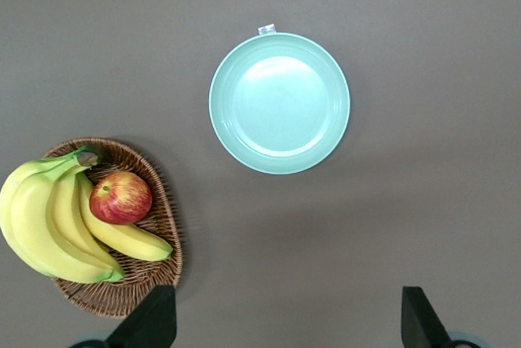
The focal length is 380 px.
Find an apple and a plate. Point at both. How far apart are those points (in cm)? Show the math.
Apple: at (120, 200), depth ≈ 50.9 cm
Plate: at (278, 90), depth ≈ 54.9 cm
Gap in the image plane ≈ 25.8 cm
Depth gap = 54.9 − 50.9 = 4.0 cm
Total distance = √(gap in the image plane² + depth gap²) = √(25.8² + 4.0²) = 26.1 cm
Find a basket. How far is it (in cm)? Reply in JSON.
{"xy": [104, 299], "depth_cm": 58.5}
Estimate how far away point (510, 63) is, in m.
0.550
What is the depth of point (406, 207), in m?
0.583
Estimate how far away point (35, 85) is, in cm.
55.3
